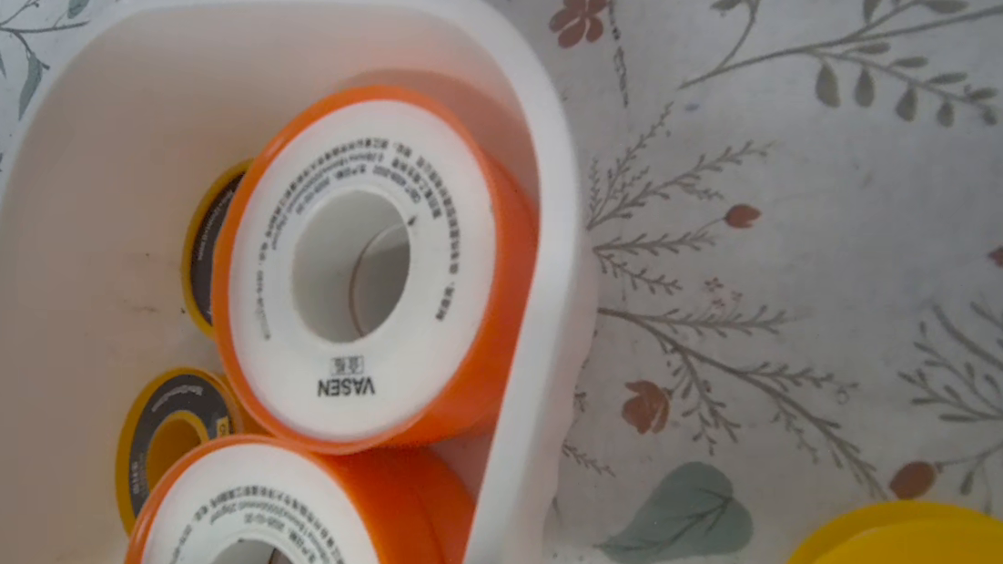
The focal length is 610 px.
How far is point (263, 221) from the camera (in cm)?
13.9
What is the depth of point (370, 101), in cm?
13.2
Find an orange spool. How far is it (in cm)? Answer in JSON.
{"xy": [379, 234], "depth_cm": 14.1}
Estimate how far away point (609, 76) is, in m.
0.164
